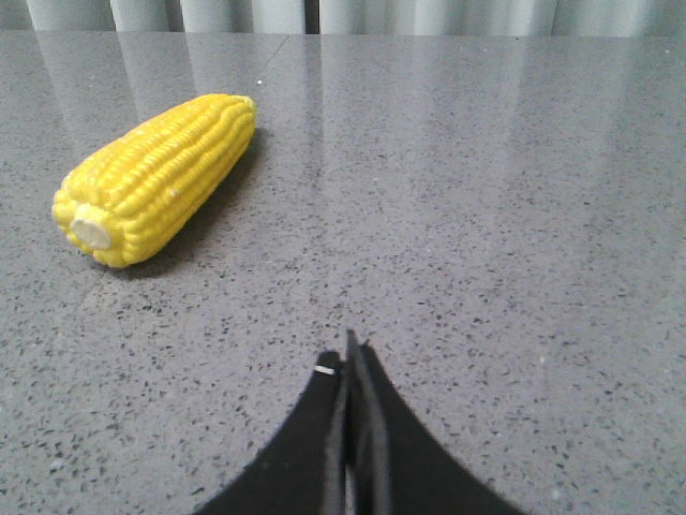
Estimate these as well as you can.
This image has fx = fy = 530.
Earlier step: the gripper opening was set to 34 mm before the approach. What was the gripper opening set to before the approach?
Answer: The gripper opening was set to 34 mm.
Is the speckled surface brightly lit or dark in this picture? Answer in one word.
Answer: Bright
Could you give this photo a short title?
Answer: Corn on a speckled countertop
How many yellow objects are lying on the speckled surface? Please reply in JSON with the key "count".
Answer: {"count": 1}
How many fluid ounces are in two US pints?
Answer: There are 32 US fluid ounces in two US pints.
How far would I have to move to get from the corn at <155, 177> to point <36, 93> in a straight line? [inches]
Answer: 12.1 inches
